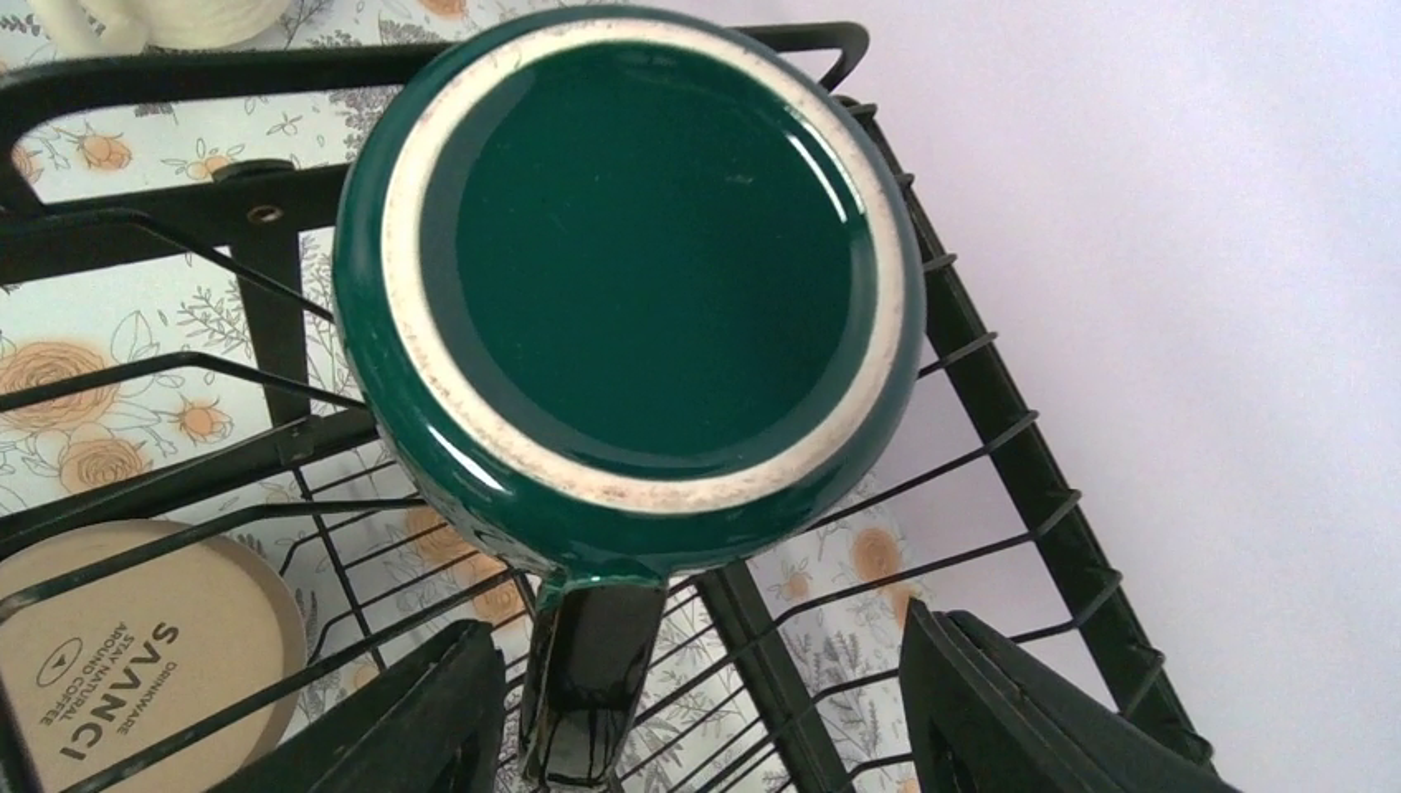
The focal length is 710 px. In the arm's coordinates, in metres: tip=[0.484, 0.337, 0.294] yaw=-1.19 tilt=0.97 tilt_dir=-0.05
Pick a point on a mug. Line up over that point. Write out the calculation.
Mug: at (630, 296)
Where the gripper would land: (412, 686)
Offset right in the picture ~ -0.020 m, after correcting for the viewing angle (in raw pixels, the point is right of the landing spot)
Offset up in the picture ~ 0.042 m
Picture right, in the arm's axes = (cos(yaw), sin(yaw)) = (cos(-1.19), sin(-1.19)) = (0.372, -0.928)
Picture up, in the arm's axes = (-sin(yaw), cos(yaw)) = (0.928, 0.372)
Move = offset right * picture right + offset up * picture up = -0.020 * (0.372, -0.928) + 0.042 * (0.928, 0.372) = (0.032, 0.034) m
Target = tip + move = (0.484, 0.337) + (0.032, 0.034) = (0.516, 0.371) m
Distance to move = sqrt(0.032**2 + 0.034**2) = 0.047 m
Already lined up (within 0.02 m)? 0.047 >= 0.02, so no
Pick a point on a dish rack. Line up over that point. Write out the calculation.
Dish rack: at (270, 199)
Where the gripper would land: (412, 686)
Offset right in the picture ~ -0.068 m
Offset up in the picture ~ 0.070 m
Picture right, in the arm's axes = (cos(yaw), sin(yaw)) = (cos(-1.19), sin(-1.19)) = (0.372, -0.928)
Picture up, in the arm's axes = (-sin(yaw), cos(yaw)) = (0.928, 0.372)
Move = offset right * picture right + offset up * picture up = -0.068 * (0.372, -0.928) + 0.070 * (0.928, 0.372) = (0.040, 0.089) m
Target = tip + move = (0.484, 0.337) + (0.040, 0.089) = (0.524, 0.426) m
Distance to move = sqrt(0.040**2 + 0.089**2) = 0.098 m
Already lined up (within 0.02 m)? 0.098 >= 0.02, so no
